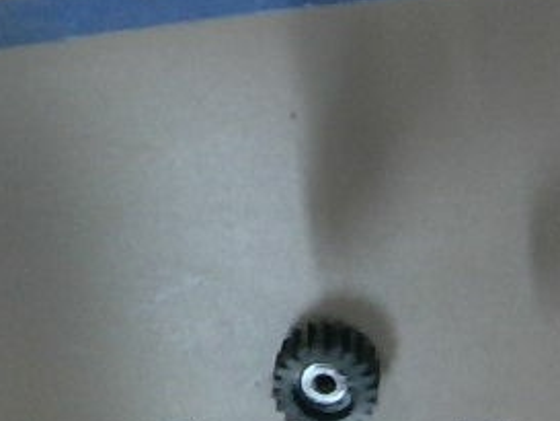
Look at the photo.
The picture puts the spot at x=265, y=235 at a depth of one hundred ninety-seven millimetres.
Seen from the camera, the spot at x=370, y=417 lies at a depth of two hundred seven millimetres.
The 3D distance between the spot at x=54, y=179 and the spot at x=48, y=413 comes to fifty-six millimetres.
The straight-line distance between the spot at x=331, y=64 and the spot at x=31, y=150 is sixty-six millimetres.
Subtracting the depth of the spot at x=1, y=25 from that of the spot at x=48, y=413 gives thirty millimetres.
The spot at x=331, y=64 is at a depth of one hundred eighty-two millimetres.
